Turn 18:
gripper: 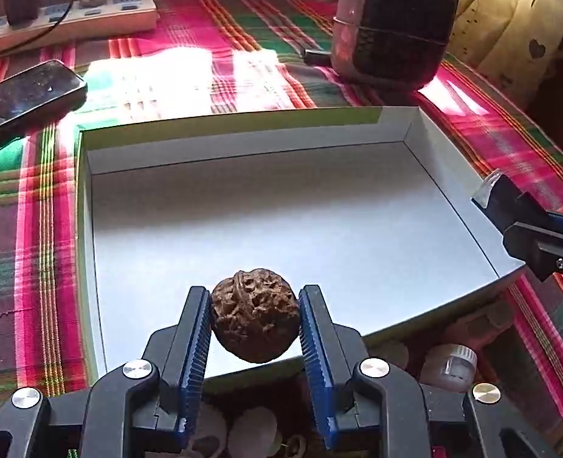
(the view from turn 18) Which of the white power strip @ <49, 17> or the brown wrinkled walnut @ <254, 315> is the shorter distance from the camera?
the brown wrinkled walnut
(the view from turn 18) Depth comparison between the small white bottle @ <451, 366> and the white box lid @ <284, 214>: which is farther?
the white box lid
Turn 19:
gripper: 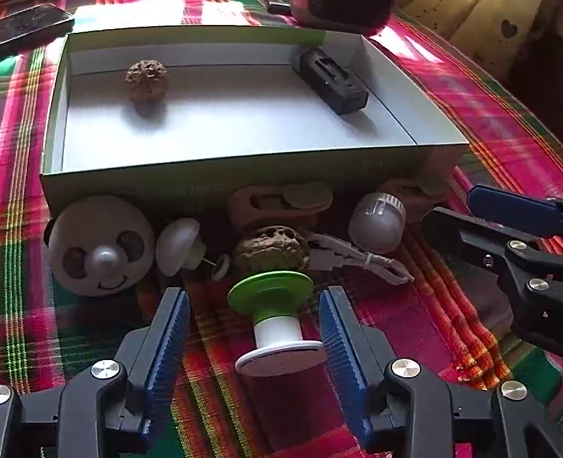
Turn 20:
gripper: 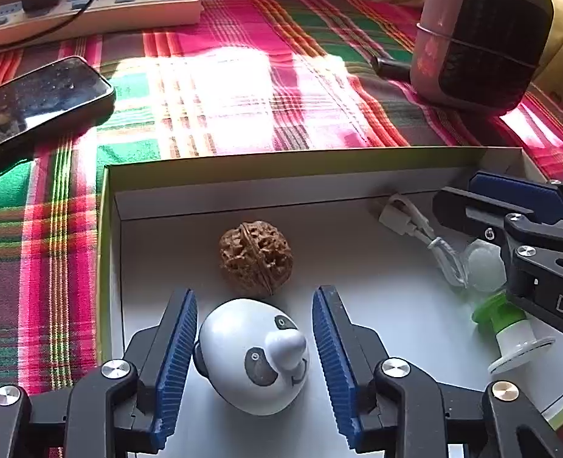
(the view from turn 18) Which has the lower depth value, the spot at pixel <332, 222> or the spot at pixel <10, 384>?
the spot at pixel <10, 384>
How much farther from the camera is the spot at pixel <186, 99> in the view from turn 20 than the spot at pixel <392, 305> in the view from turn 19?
5.1 centimeters
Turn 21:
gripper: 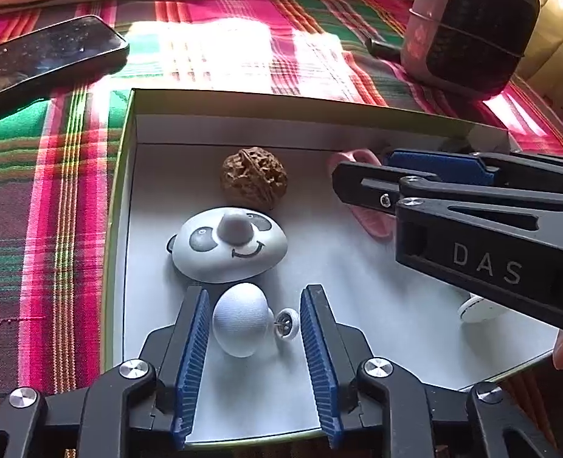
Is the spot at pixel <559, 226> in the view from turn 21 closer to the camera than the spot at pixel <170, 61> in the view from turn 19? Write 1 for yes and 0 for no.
1
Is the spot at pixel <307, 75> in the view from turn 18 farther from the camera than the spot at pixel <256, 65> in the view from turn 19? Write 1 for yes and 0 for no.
1
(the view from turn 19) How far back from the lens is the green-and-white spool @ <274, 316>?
~13.1 centimeters
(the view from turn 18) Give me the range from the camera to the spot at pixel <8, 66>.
~27.4 centimeters
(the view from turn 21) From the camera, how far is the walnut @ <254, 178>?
~15.6 centimeters
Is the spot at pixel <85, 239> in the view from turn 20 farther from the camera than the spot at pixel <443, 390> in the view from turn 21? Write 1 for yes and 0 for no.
1
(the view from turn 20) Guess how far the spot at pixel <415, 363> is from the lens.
~14.6 centimeters
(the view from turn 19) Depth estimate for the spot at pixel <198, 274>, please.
~16.1 centimeters
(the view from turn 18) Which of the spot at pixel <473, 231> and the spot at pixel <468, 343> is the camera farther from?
the spot at pixel <473, 231>
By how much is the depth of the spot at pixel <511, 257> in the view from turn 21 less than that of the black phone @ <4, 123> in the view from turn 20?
9.6 centimeters
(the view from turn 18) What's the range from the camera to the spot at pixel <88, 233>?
~17.1 centimeters
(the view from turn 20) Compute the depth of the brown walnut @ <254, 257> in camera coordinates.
~13.7 centimeters
